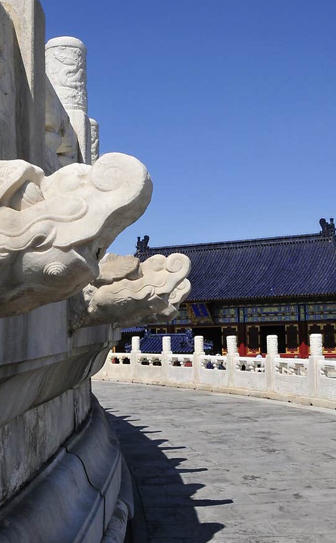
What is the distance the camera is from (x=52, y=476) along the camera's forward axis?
13.4 feet

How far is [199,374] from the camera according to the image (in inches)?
786

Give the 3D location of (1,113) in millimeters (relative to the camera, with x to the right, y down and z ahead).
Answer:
(-787, -745, 3327)

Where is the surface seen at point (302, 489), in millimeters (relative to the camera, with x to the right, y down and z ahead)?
(1491, 2404, 7586)

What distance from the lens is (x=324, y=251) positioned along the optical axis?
32365mm

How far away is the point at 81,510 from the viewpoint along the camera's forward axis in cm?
414

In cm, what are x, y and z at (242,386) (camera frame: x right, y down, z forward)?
(195, 300, 1811)

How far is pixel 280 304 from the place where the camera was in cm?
3041

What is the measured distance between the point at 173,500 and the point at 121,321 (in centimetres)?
271

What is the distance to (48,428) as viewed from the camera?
4.32 m

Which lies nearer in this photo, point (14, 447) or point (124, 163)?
point (124, 163)

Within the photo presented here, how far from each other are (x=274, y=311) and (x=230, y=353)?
11678 millimetres

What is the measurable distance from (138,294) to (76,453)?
126 centimetres

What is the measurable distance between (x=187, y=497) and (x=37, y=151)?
4.70 metres

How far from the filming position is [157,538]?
5.89m

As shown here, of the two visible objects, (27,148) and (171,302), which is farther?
(171,302)

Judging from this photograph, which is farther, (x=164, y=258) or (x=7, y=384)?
(x=164, y=258)

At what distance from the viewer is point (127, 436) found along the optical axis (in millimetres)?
11387

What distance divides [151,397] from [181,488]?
9910 mm

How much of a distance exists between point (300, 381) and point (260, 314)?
15.2 m

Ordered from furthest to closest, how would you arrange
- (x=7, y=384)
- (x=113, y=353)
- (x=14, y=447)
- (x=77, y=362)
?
(x=113, y=353), (x=77, y=362), (x=14, y=447), (x=7, y=384)

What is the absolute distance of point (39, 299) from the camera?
1.88 m

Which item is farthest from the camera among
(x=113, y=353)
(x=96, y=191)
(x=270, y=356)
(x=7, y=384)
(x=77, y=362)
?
(x=113, y=353)
